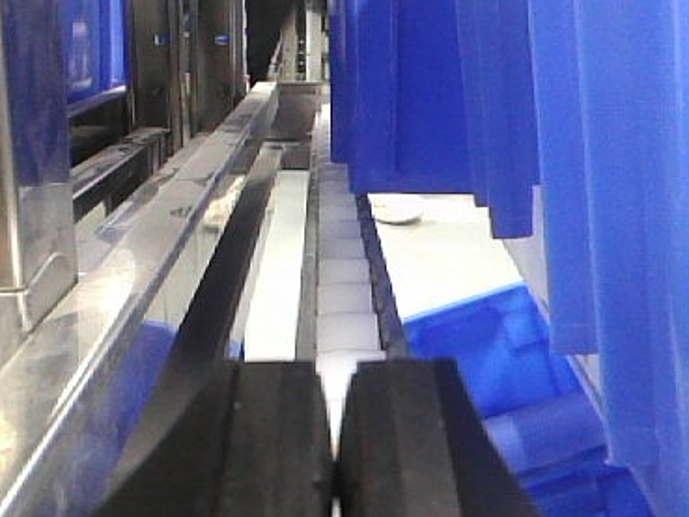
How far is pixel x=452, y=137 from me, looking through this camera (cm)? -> 54.3 cm.
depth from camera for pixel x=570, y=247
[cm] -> 25.0 cm.
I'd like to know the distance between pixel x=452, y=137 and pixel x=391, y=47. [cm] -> 6.6 cm.
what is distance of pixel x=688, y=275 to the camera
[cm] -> 18.5 cm.
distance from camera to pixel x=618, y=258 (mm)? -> 210 mm.
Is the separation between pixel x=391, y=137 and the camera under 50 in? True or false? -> True.
